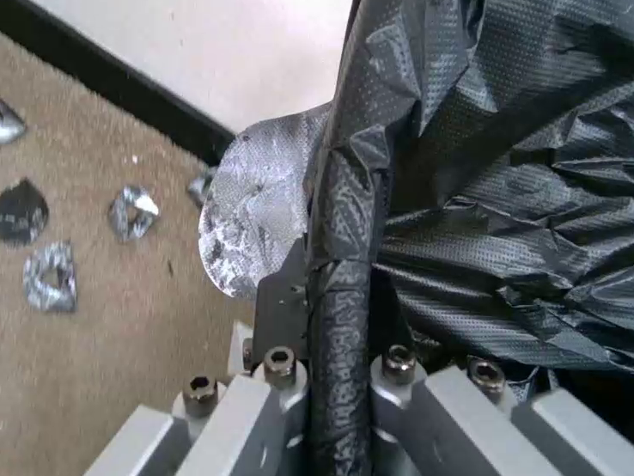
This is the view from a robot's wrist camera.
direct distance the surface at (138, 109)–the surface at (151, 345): 24.0 cm.
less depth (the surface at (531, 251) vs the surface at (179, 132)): The surface at (531, 251).
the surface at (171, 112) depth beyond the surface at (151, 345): 9.3 cm.
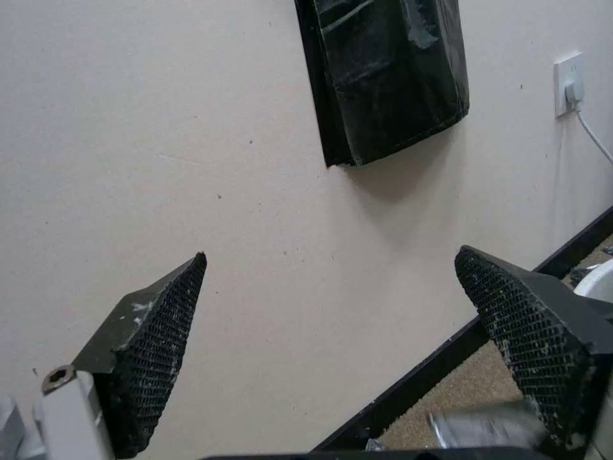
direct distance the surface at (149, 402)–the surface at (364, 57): 44.8 cm.
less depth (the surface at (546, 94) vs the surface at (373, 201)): The surface at (373, 201).
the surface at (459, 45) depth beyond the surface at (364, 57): 6.9 cm.
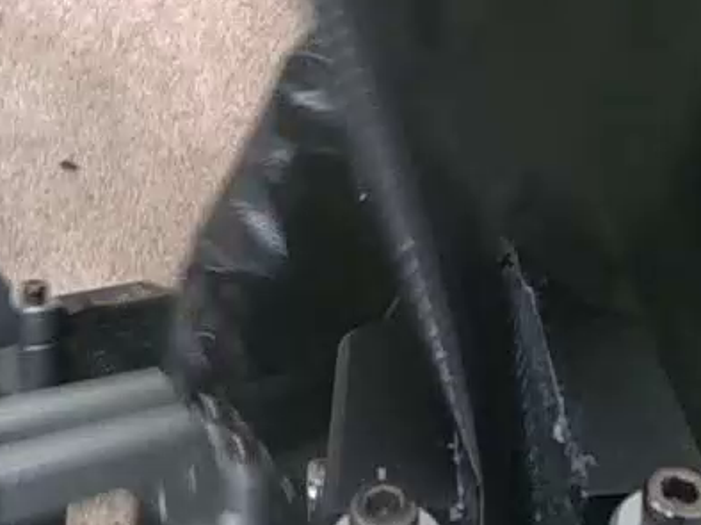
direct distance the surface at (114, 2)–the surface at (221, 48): 7.7 cm.
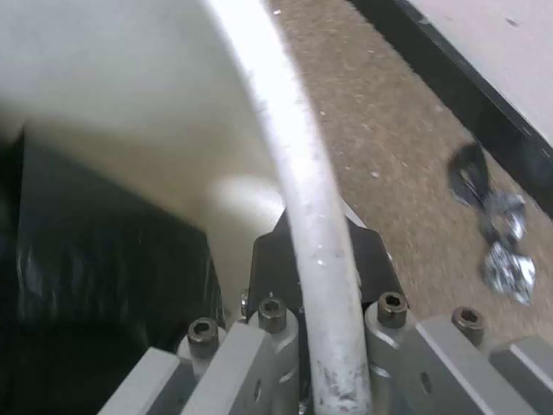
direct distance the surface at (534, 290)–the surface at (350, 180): 22.3 cm.
